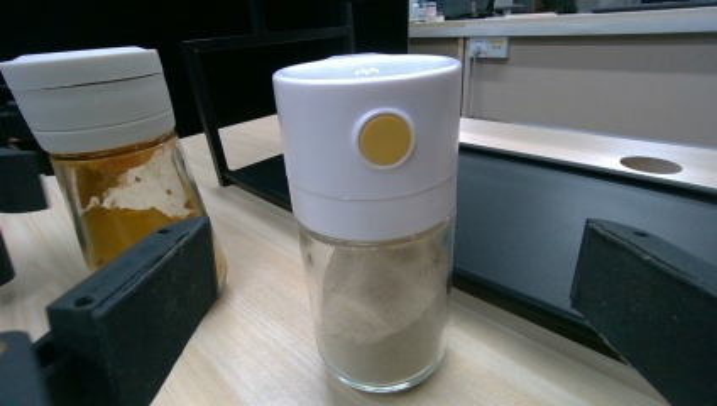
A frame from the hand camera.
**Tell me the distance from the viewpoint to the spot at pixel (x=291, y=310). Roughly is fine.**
9 in

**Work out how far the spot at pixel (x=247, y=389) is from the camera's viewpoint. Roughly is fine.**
7 in

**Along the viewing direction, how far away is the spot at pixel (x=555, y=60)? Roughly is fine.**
53 in

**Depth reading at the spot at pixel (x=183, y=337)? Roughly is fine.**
3 in

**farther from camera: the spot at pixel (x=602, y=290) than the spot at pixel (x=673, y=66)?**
no

